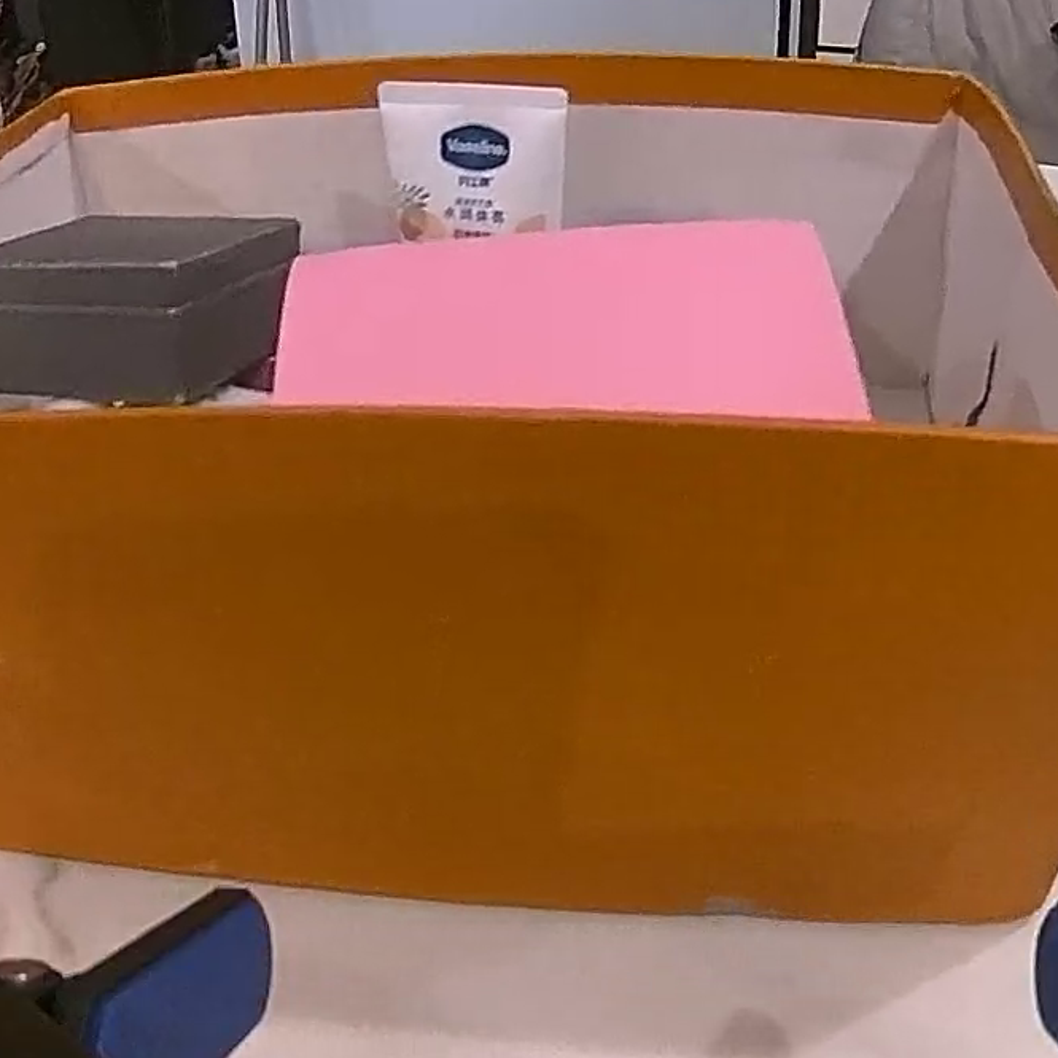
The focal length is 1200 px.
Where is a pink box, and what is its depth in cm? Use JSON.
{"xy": [646, 318], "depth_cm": 20.9}
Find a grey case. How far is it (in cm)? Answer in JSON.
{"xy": [107, 304], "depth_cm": 23.6}
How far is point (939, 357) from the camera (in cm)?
35.6
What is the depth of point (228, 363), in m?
0.26
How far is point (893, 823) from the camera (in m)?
0.22
